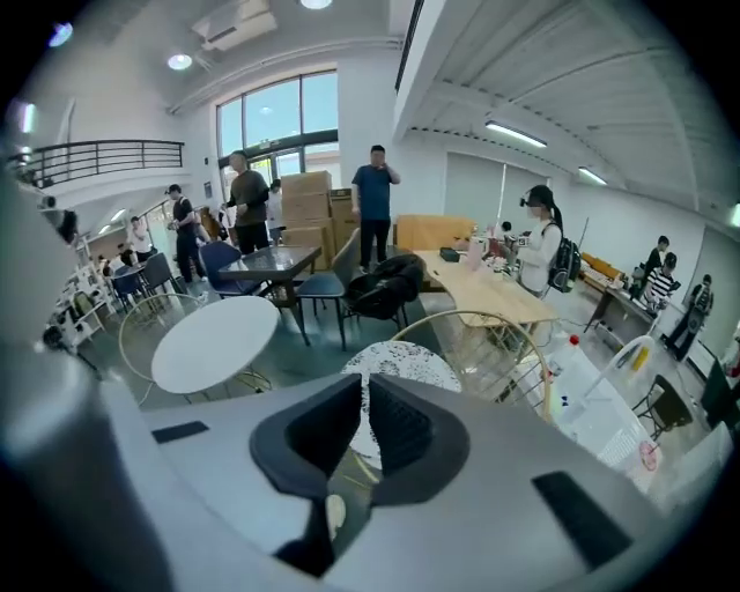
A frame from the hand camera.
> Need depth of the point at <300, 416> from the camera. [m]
0.059
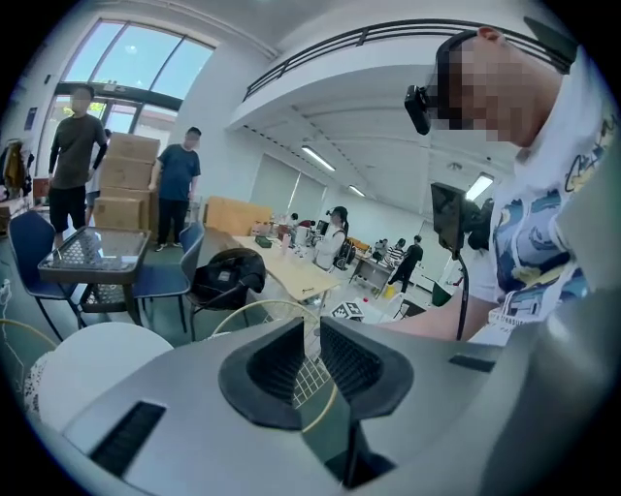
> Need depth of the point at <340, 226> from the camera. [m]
1.961
